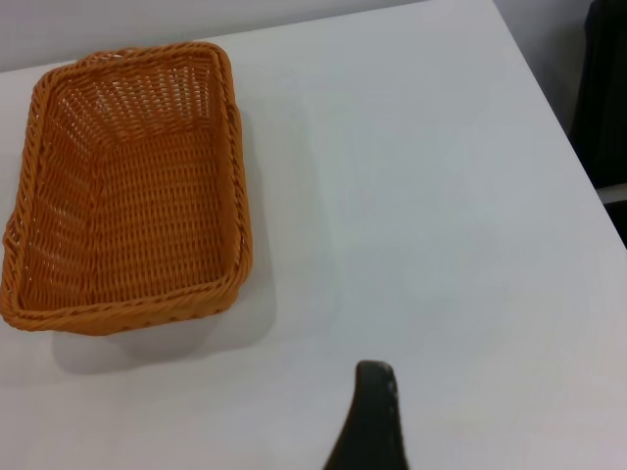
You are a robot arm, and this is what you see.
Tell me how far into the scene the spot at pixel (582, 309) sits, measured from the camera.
50.2 cm.
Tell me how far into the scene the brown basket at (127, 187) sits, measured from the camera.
61.0 cm.
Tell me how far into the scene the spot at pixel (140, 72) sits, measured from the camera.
60.8 cm.
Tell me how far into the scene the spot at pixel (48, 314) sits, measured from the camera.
43.4 cm.
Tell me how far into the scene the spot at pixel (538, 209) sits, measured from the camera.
56.3 cm.
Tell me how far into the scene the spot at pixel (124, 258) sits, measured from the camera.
55.8 cm.
